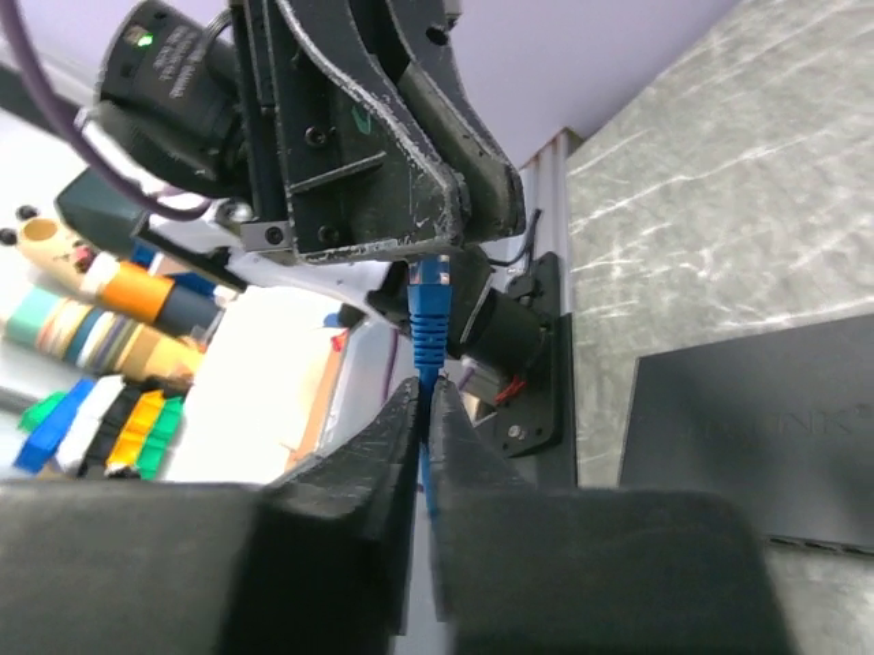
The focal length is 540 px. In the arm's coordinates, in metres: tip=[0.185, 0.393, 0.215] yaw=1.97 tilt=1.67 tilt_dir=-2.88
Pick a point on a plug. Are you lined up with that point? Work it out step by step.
Plug: at (428, 307)
Going straight down, the gripper lands at: (820, 584)
Error right in the picture ≈ 0.019 m (measured in the arm's xy plane; from this camera angle, the point appears left of the landing spot)
Error up in the picture ≈ 0.007 m
Picture right, in the arm's axes = (cos(yaw), sin(yaw)) = (cos(1.97), sin(1.97)) = (-0.389, 0.921)
Picture up, in the arm's axes = (-sin(yaw), cos(yaw)) = (-0.921, -0.389)
Move = error right × picture right + error up × picture up = 0.019 × (-0.389, 0.921) + 0.007 × (-0.921, -0.389) = (-0.014, 0.015) m
New position = tip + move = (0.185, 0.393) + (-0.014, 0.015) = (0.171, 0.408) m
Distance to move = √((-0.014)² + 0.015²) = 0.021 m
Lined up (within 0.02 m)? 0.021 ≥ 0.02, so no
